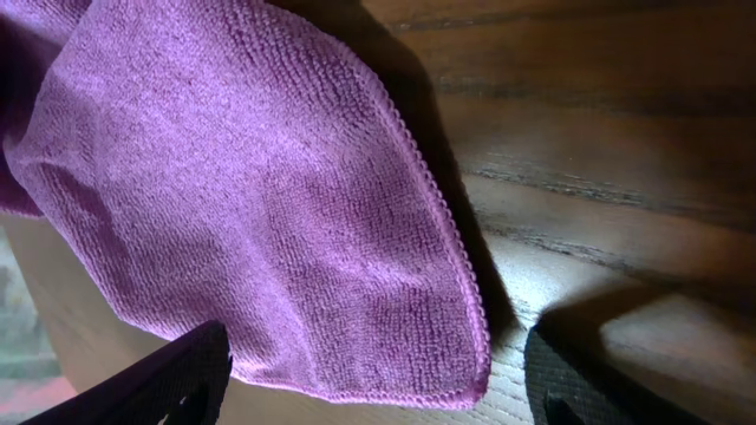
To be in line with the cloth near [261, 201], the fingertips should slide 4.1 cm to the left.
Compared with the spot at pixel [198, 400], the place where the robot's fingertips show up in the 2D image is higher.
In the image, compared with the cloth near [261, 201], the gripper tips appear lower.
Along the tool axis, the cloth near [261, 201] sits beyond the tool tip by 5.4 cm.
